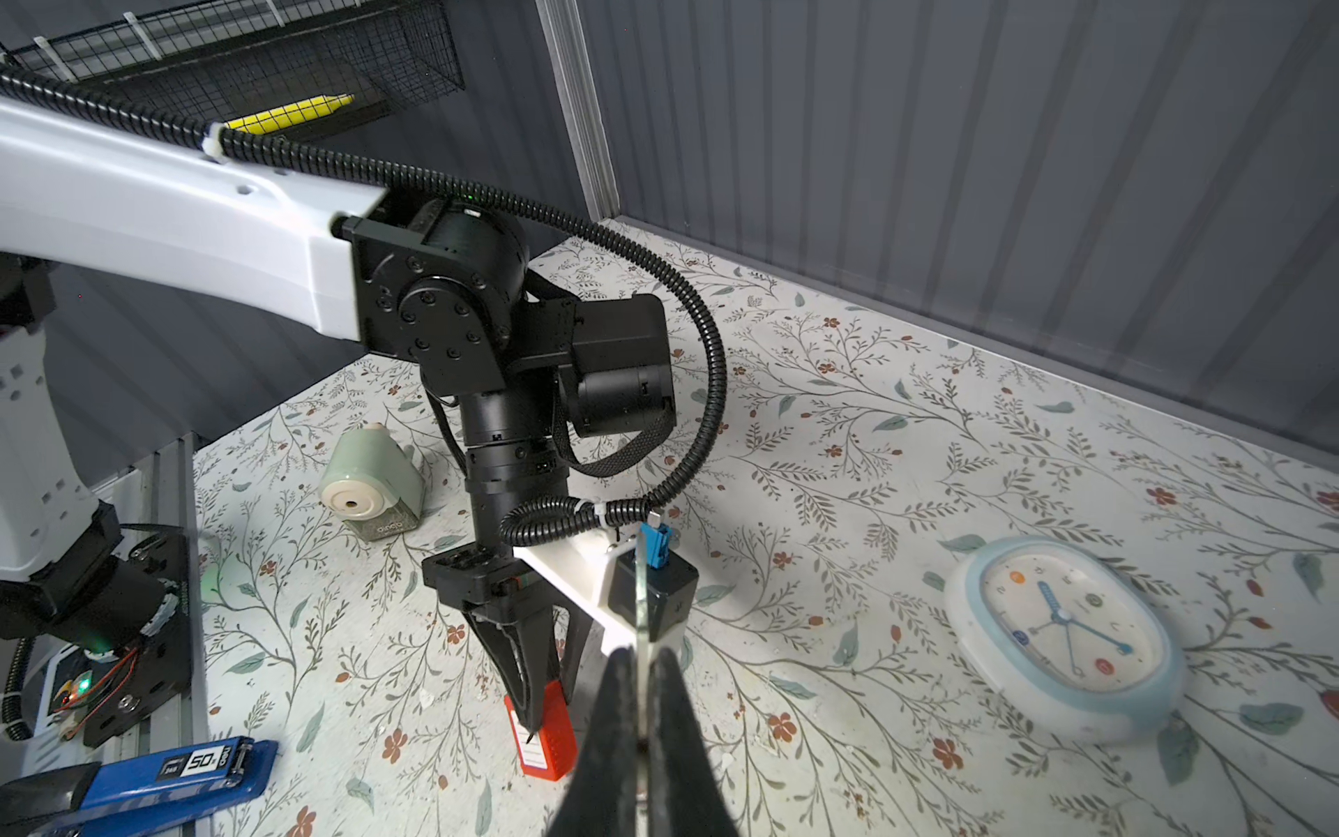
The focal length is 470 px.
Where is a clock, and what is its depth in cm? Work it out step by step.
Pixel: (1067, 643)
Endpoints: (1013, 704), (1118, 576)
Apparent span = √((1118 - 1013)² + (704 - 576)²) = 166 px
Physical span ≈ 10.0 cm
Distance = focal length × physical span / apparent span = 470 × 10.0 / 166 = 28.3 cm
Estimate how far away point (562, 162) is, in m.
0.841
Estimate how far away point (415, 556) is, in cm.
43.6
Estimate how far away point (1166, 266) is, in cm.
37.2
